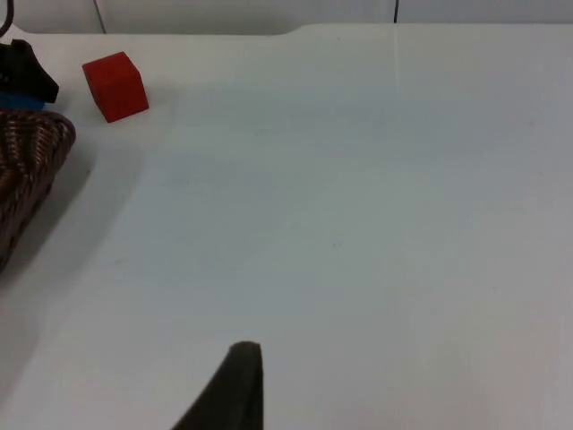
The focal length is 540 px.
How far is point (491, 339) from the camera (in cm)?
42.3
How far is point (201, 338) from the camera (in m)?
0.432
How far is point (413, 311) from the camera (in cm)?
44.1
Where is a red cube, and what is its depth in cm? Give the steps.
Location: (115, 86)
Endpoints: (106, 57), (127, 116)
Size in the image = √((127 - 106)² + (116 - 57)²) = 63 px
Physical size ≈ 6.7 cm
Depth = focal length × physical size / size in the image = 540 × 6.7 / 63 = 57.4 cm
